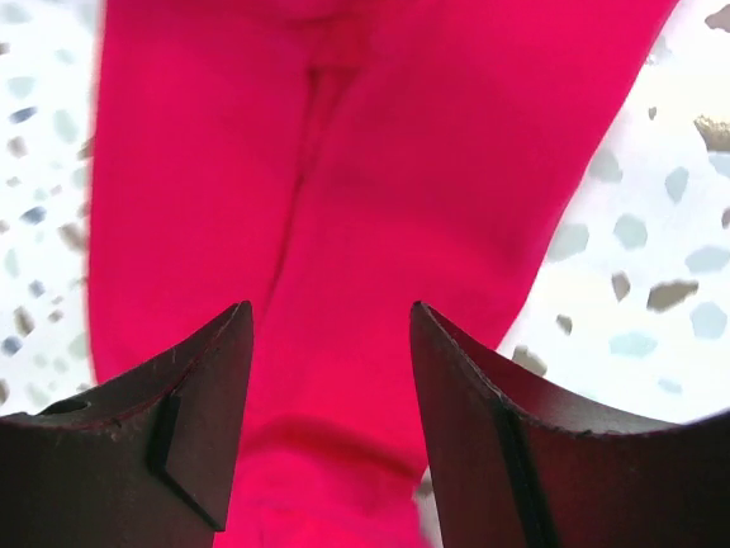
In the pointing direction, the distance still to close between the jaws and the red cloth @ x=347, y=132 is 3.9 in.
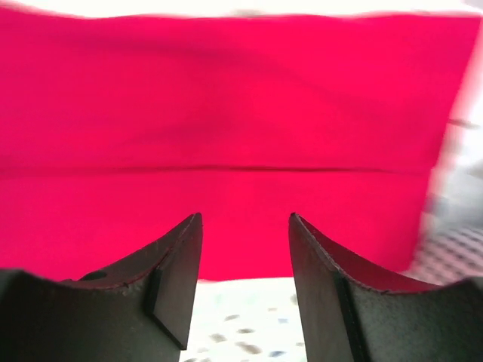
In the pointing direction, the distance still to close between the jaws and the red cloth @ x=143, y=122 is 4.0 in.
